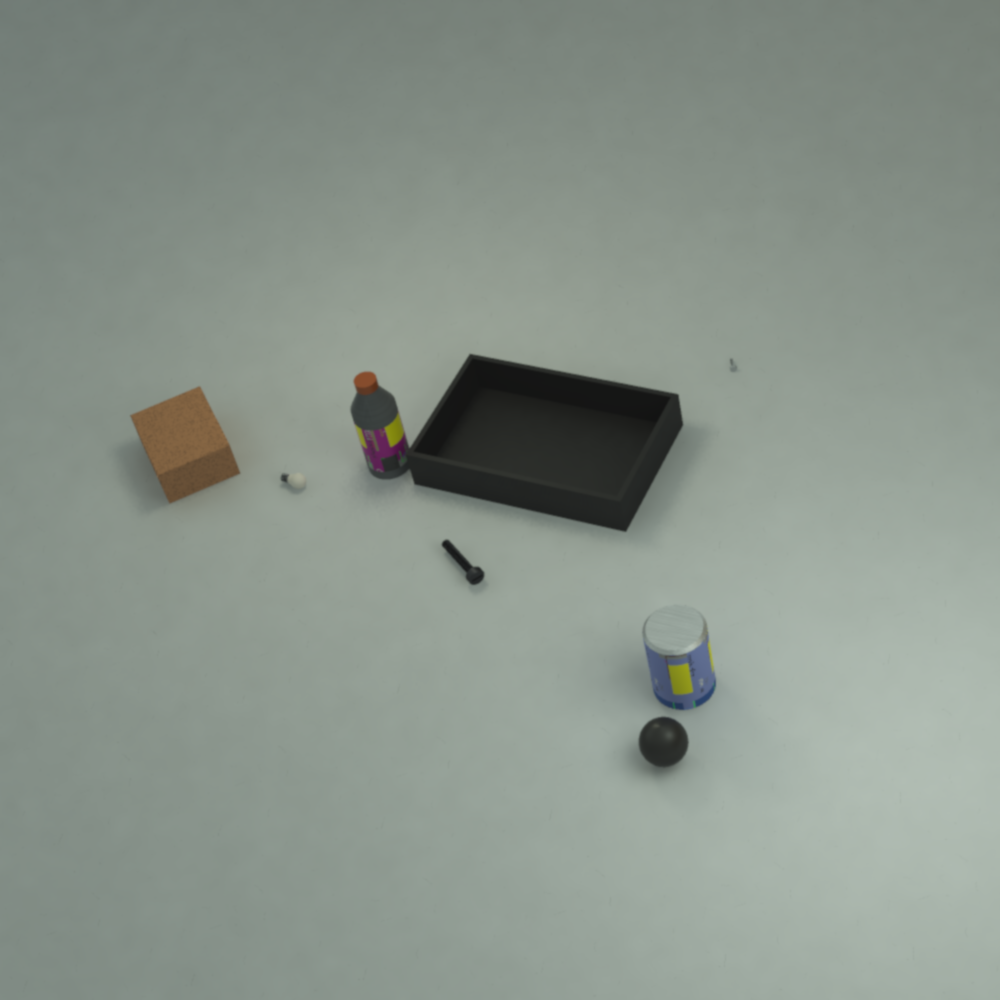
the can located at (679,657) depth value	8 feet
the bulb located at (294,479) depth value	9 feet
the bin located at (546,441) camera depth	9 feet
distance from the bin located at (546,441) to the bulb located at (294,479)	1 foot
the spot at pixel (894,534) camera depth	8 feet
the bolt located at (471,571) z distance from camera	9 feet
